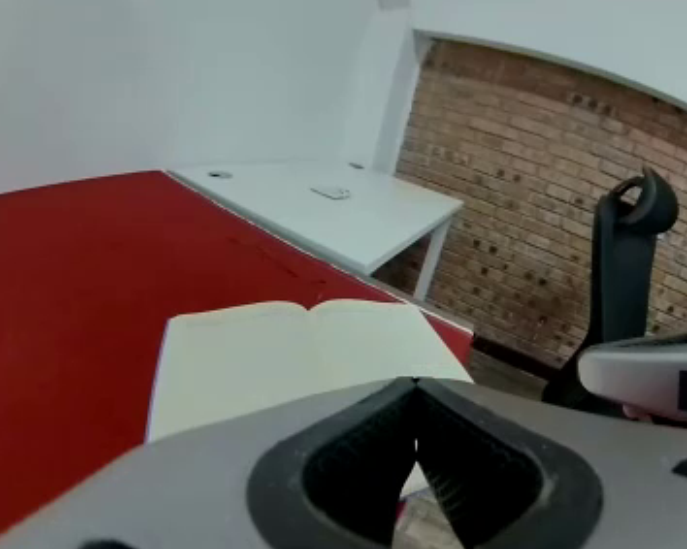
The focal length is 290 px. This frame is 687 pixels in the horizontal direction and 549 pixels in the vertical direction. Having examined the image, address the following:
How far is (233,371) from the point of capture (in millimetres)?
254

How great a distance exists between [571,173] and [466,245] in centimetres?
59.8

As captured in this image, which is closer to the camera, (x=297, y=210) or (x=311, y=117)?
(x=297, y=210)

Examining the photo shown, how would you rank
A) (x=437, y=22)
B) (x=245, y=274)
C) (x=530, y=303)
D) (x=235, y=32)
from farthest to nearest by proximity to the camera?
1. (x=530, y=303)
2. (x=437, y=22)
3. (x=235, y=32)
4. (x=245, y=274)

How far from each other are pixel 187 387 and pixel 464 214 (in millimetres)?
1327

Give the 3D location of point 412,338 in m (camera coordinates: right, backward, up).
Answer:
(0.077, -0.330, -0.075)

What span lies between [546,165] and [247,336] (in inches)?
51.45

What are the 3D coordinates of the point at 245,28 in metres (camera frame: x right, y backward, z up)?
(-0.306, -0.650, 0.656)

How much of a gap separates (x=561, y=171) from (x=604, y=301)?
2.540 ft

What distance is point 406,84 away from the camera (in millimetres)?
1153

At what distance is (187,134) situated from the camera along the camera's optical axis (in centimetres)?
70.5

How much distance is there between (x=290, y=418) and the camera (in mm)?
80

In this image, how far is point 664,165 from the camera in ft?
2.306

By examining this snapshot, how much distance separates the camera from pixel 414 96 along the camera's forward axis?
1235 millimetres

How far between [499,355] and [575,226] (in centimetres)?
80.3

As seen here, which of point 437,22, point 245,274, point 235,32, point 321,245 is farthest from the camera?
point 437,22

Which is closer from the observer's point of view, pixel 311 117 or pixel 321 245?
pixel 321 245

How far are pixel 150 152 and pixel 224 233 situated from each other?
1.303ft

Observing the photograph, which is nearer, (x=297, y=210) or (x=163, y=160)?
(x=297, y=210)

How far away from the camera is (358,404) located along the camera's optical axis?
0.087m

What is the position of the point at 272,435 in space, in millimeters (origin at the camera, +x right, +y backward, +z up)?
(-19, -73, -41)

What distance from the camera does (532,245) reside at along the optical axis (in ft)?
3.789

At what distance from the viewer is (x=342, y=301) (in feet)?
1.144
